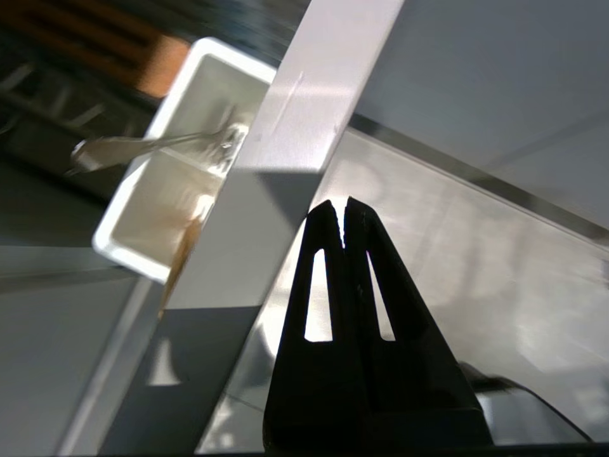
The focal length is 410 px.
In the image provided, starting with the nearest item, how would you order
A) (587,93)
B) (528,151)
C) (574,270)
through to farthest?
(587,93) < (528,151) < (574,270)

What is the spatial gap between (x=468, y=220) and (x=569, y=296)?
272mm

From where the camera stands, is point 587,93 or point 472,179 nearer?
point 587,93

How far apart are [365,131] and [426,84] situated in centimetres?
37.2

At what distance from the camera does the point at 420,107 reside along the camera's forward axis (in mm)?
660

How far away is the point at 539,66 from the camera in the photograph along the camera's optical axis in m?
0.442

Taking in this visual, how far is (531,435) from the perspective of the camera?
628mm

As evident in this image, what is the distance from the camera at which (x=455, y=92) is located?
1.873 feet

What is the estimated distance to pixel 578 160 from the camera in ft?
1.985

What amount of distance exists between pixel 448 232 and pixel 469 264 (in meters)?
0.083

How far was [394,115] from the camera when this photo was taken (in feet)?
2.418

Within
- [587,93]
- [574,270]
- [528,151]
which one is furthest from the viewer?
[574,270]

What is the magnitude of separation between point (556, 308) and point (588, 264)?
0.121m

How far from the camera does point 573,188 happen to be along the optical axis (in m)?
0.706

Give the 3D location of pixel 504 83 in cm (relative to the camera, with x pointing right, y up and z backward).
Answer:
(24.4, 17.7, -49.9)

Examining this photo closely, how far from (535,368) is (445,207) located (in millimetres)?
398

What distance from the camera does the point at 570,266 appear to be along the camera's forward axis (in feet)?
2.929

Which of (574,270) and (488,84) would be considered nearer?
(488,84)

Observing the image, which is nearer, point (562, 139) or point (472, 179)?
point (562, 139)

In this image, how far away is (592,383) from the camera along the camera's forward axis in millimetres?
860

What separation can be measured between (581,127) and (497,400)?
0.414 metres

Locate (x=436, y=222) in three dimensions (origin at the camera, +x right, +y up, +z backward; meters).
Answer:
(0.296, 0.014, -0.923)

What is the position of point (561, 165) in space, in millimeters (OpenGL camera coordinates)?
(408, 101, -647)
